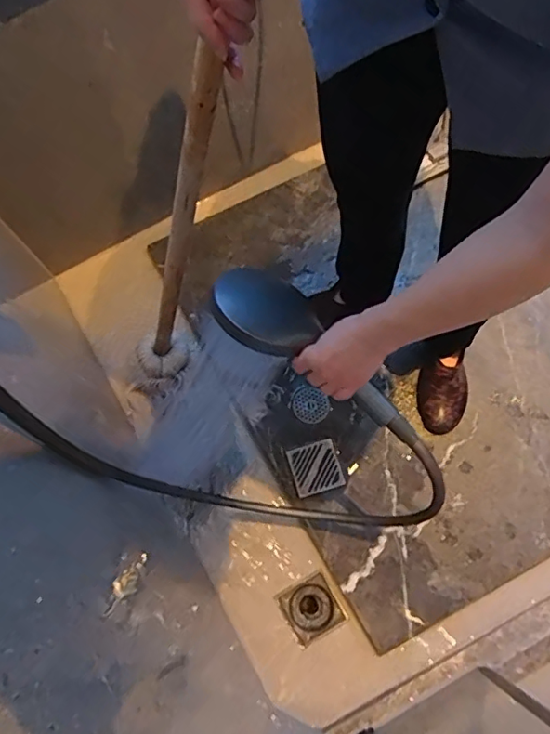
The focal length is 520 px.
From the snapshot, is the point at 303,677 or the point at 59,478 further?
the point at 303,677

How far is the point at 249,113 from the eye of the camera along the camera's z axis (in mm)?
994

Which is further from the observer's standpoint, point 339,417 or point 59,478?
point 339,417

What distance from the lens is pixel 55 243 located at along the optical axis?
3.063ft

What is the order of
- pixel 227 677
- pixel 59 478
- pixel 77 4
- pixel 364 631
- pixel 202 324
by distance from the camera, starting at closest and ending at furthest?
pixel 59 478
pixel 77 4
pixel 227 677
pixel 364 631
pixel 202 324

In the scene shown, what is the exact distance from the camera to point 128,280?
109.9cm

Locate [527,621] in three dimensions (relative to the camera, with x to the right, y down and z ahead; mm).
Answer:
(433, 436, 900)

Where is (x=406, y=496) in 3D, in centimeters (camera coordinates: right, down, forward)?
(24.0, 23.7, 96.0)

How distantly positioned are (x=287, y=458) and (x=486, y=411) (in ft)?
1.307

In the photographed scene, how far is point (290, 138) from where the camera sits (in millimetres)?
1111

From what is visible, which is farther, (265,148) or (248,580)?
(265,148)

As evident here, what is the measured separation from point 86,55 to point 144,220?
367 millimetres

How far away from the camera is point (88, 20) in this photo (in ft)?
2.310

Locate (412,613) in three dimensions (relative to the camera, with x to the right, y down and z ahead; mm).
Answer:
(238, 426, 905)

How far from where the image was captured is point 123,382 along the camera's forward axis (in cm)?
103.0

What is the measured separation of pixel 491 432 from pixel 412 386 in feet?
0.549

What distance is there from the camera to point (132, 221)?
1.052 m

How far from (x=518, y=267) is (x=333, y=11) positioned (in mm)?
300

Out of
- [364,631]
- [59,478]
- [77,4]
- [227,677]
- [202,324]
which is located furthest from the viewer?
[202,324]

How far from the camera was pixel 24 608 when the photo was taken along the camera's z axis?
0.327 metres

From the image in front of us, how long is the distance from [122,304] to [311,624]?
0.720 m

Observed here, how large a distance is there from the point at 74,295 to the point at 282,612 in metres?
0.744

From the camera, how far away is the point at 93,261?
1.095 metres
